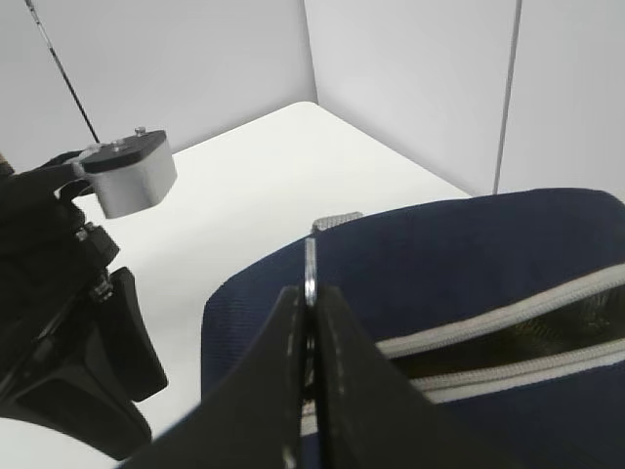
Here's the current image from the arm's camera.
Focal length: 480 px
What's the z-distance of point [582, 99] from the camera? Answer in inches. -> approximately 15.7 inches
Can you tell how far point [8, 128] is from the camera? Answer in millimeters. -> approximately 641 millimeters
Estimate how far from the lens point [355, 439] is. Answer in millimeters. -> approximately 61 millimeters
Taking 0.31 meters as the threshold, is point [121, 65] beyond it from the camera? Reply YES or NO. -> YES
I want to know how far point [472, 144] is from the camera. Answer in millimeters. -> approximately 541 millimeters
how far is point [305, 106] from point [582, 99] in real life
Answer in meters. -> approximately 0.517 meters
